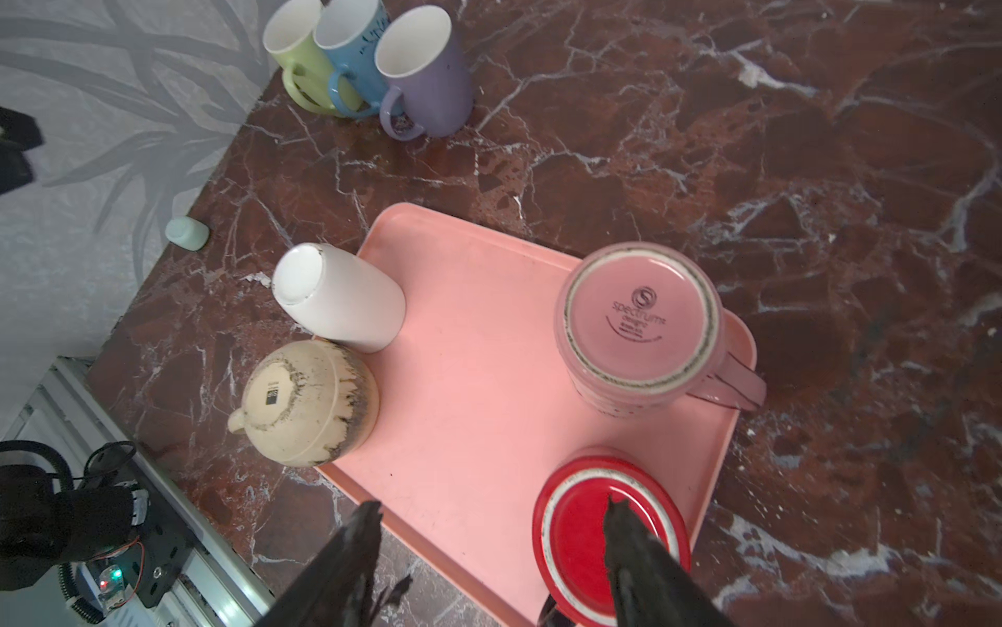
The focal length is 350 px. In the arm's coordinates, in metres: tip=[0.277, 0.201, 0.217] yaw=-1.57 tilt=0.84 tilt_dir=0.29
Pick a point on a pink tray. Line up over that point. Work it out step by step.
Pink tray: pixel (485, 416)
Where the gripper would land: (554, 480)
Error right in the picture ≈ -0.070 m
Error up in the picture ≈ 0.041 m
Picture right, in the arm's axes = (cos(yaw), sin(yaw)) = (cos(-1.57), sin(-1.57)) = (0.001, -1.000)
Picture up, in the arm's axes = (-sin(yaw), cos(yaw)) = (1.000, 0.001)
Move = error right × picture right + error up × picture up = -0.070 × (0.001, -1.000) + 0.041 × (1.000, 0.001) = (0.041, 0.070) m
Target = tip + move = (0.277, 0.201) + (0.041, 0.070) = (0.318, 0.271) m
Length of the move = √(0.041² + 0.070²) = 0.081 m
Lined up to begin with (within 0.02 m)? 0.081 ≥ 0.02, so no
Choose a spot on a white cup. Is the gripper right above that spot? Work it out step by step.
White cup: pixel (332, 290)
Where the gripper would land: (554, 480)
Error right in the picture ≈ -0.171 m
Error up in the picture ≈ 0.127 m
Picture right, in the arm's axes = (cos(yaw), sin(yaw)) = (cos(-1.57), sin(-1.57)) = (0.001, -1.000)
Picture up, in the arm's axes = (-sin(yaw), cos(yaw)) = (1.000, 0.001)
Move = error right × picture right + error up × picture up = -0.171 × (0.001, -1.000) + 0.127 × (1.000, 0.001) = (0.127, 0.171) m
Target = tip + move = (0.277, 0.201) + (0.127, 0.171) = (0.404, 0.372) m
Length of the move = √(0.127² + 0.171²) = 0.213 m
Lined up (within 0.02 m)? 0.213 ≥ 0.02, so no
